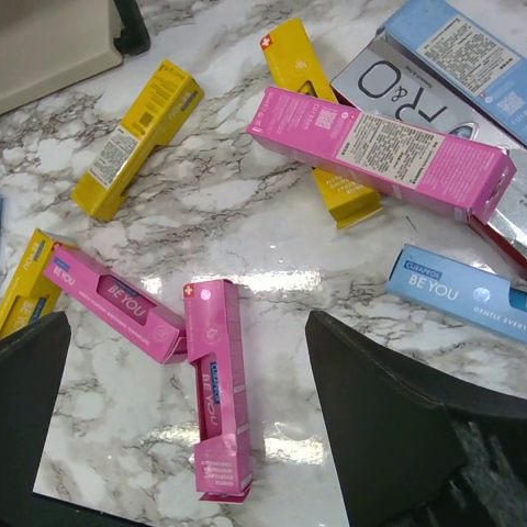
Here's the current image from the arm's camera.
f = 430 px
Going by the picture, should the light blue carton at (474, 295) be shifted left or right to make it more off-centre?
Right
Suppose the lens faces south horizontally: is the pink carton at (455, 176) more to the west or east of the image centre?
West
Where should a robot be, left or right of the light blue carton at (474, 295), to pull it away from the side edge of the picture it's nearest?
Left
